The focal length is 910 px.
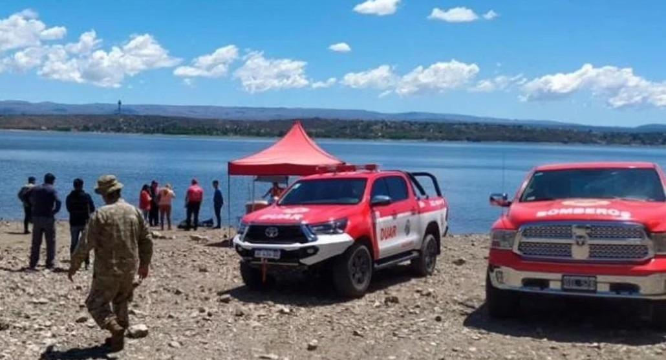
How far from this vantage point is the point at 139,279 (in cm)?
907

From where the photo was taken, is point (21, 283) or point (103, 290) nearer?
point (103, 290)

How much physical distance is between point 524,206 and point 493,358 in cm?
239

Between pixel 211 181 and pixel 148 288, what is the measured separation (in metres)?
46.6

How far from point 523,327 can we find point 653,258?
67.2 inches

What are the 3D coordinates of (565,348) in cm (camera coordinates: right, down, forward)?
(242, 175, 945)

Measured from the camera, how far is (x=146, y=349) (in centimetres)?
923

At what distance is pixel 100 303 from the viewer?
8781mm

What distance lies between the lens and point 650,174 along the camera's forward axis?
11.2 meters

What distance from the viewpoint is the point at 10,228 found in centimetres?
2692

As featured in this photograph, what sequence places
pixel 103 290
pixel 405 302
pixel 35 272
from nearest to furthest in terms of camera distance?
pixel 103 290, pixel 405 302, pixel 35 272

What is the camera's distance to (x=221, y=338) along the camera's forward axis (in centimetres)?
989

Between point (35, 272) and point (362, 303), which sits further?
point (35, 272)

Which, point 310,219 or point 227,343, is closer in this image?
point 227,343

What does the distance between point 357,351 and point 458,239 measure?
14.5m

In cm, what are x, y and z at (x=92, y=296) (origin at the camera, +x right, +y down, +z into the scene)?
(-234, 114, 882)

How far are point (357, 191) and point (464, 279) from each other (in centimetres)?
254

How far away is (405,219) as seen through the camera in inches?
555

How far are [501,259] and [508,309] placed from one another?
30.6 inches

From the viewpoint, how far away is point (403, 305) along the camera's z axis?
39.0 feet

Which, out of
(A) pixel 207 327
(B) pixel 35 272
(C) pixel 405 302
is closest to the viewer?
(A) pixel 207 327

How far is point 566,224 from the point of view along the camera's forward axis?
9930 millimetres

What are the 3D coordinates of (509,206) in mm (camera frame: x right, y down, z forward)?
(2184, 323, 11188)
